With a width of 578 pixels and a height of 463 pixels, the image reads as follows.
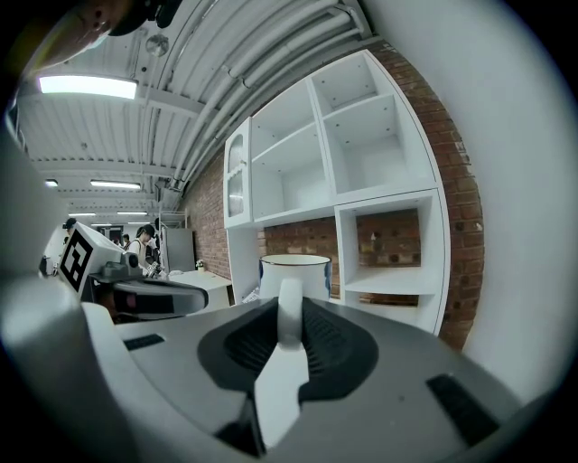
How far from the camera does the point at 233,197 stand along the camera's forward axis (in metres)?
0.762

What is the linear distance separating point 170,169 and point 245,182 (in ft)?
11.109

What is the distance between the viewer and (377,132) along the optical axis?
17.61 inches

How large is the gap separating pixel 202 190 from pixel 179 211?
8.696ft

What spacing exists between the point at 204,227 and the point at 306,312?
239.9 centimetres

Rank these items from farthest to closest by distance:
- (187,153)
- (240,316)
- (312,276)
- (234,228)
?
(187,153), (234,228), (312,276), (240,316)

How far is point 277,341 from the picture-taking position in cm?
9.1

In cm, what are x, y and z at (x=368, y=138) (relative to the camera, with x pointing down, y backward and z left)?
(-41.4, -49.7, -35.1)

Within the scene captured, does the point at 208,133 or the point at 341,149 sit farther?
the point at 208,133

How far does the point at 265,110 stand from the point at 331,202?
69.4cm

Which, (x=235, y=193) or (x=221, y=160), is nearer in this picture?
(x=235, y=193)

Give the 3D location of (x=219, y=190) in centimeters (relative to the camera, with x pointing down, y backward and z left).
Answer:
(-53.8, -165.5, 95.6)

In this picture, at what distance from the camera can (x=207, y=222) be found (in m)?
1.932

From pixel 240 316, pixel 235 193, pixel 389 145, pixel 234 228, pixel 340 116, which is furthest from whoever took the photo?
pixel 234 228

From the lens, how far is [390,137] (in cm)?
45.7

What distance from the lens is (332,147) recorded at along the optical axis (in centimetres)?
43.5

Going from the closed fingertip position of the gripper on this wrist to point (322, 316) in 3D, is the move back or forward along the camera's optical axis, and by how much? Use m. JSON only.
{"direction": "back", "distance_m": 0.031}

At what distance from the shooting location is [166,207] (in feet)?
11.626

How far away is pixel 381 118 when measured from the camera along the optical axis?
0.365m

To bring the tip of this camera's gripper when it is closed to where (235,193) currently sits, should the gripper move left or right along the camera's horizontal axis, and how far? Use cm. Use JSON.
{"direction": "left", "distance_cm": 31.7}

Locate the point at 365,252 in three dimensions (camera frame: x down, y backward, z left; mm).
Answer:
(109, -622, -368)

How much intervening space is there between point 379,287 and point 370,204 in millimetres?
235

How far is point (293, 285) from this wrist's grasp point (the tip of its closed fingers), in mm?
12

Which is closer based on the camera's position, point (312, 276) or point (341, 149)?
point (312, 276)

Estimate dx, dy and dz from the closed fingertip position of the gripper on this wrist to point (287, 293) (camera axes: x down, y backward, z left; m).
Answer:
(-0.003, 0.004, -0.004)

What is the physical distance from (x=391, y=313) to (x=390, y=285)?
0.950 feet

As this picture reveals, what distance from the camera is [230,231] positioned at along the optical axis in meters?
0.852
